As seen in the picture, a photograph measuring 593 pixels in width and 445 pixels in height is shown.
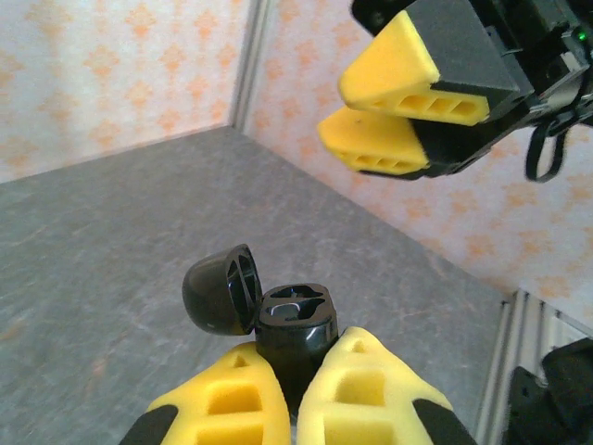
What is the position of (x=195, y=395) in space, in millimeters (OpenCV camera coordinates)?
(-18, 32, 68)

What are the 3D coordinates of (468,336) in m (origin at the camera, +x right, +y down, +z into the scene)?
(0.273, 0.176, 0.560)

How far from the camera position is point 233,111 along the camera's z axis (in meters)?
0.896

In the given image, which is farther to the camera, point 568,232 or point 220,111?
point 220,111

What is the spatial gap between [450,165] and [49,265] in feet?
1.533

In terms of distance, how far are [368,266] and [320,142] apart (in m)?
0.337

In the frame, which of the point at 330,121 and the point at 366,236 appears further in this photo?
the point at 366,236

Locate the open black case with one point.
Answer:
(295, 320)

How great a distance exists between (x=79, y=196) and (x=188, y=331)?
0.294 metres

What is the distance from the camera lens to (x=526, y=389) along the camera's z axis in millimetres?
500

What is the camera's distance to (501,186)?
657 millimetres

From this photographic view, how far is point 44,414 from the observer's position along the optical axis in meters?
0.328

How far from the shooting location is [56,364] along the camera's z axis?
1.191 feet

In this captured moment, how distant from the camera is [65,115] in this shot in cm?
57.2

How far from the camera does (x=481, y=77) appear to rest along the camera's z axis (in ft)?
0.465

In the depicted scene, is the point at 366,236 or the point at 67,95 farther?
the point at 366,236

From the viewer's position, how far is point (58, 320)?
0.398 meters

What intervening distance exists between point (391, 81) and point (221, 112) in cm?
78.9
